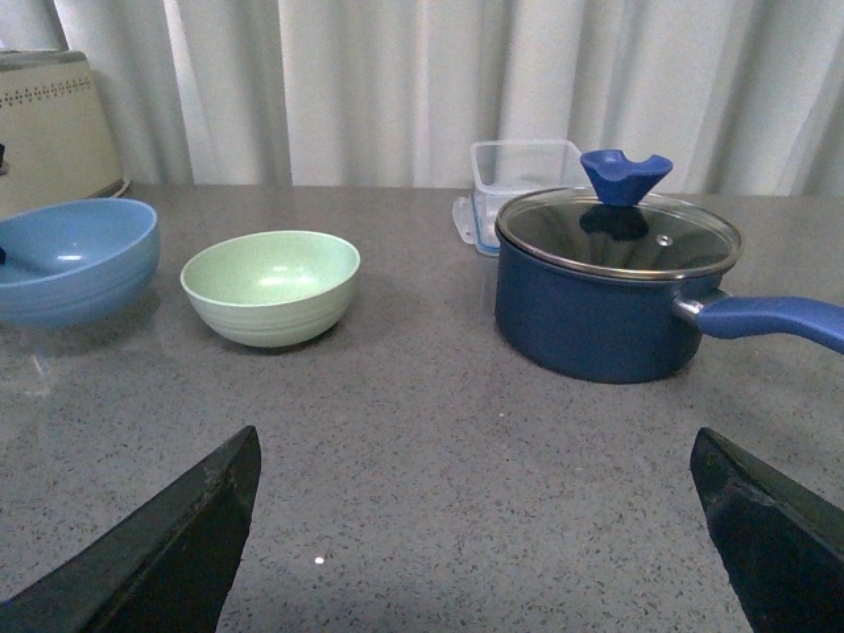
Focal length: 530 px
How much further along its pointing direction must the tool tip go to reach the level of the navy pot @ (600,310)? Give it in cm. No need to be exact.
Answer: About 22 centimetres
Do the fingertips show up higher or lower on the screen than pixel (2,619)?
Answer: Higher
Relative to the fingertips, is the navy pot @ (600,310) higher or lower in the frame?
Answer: Higher
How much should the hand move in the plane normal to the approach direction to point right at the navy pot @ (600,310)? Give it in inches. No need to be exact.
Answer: 4 inches right and 4 inches down
